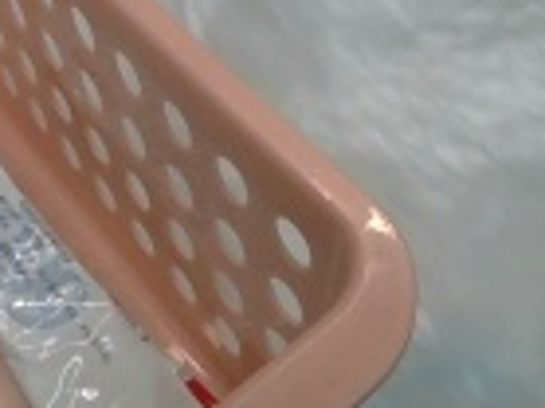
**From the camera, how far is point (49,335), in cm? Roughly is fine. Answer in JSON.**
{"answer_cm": 18}

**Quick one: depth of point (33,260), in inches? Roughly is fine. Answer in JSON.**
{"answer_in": 7}

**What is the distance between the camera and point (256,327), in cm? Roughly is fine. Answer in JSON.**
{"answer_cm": 15}

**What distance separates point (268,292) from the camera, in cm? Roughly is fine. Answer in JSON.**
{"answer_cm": 14}

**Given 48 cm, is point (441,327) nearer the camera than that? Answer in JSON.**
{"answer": true}

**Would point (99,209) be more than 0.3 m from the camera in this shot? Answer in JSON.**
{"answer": false}

